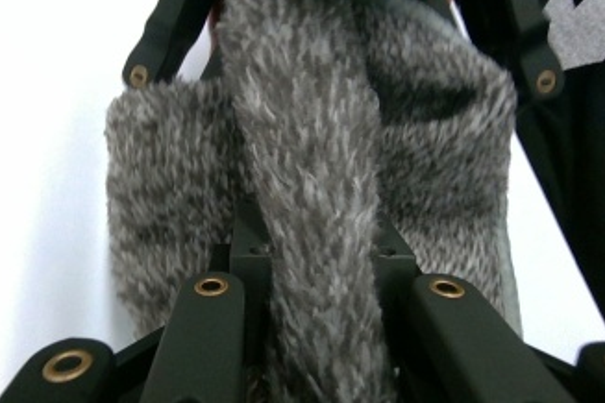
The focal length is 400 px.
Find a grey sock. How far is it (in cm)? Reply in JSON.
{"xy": [321, 215], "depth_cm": 7.4}
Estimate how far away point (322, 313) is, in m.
0.070
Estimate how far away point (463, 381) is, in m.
0.052
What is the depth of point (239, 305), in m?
0.067
